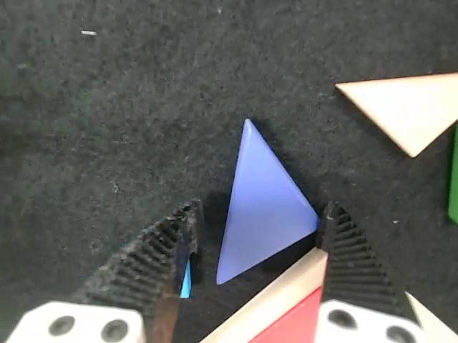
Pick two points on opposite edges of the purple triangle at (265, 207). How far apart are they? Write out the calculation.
True size ~ 3.3 cm
Opposite edges: (230, 201), (318, 217)
Apparent size = sqrt((318 - 230)**2 + (217 - 201)**2) = 89 px
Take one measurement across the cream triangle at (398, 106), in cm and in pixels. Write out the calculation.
True size ~ 2.5 cm
Opposite edges: (396, 78), (403, 150)
Apparent size = sqrt((403 - 396)**2 + (150 - 78)**2) = 72 px
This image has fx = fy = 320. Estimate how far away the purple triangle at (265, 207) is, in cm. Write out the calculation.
Distance from the camera = focal length * true size / apparent size = 320 * 3.3 / 89 = 11.9 cm
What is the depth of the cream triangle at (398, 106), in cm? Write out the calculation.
Distance from the camera = focal length * true size / apparent size = 320 * 2.5 / 72 = 11.1 cm
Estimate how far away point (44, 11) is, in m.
0.106
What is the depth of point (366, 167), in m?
0.122
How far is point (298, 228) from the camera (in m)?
0.120
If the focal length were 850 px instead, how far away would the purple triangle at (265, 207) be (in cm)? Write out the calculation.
Distance from the camera = focal length * true size / apparent size = 850 * 3.3 / 89 = 31.5 cm
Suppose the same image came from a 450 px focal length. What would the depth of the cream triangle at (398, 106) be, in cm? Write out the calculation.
Distance from the camera = focal length * true size / apparent size = 450 * 2.5 / 72 = 15.6 cm
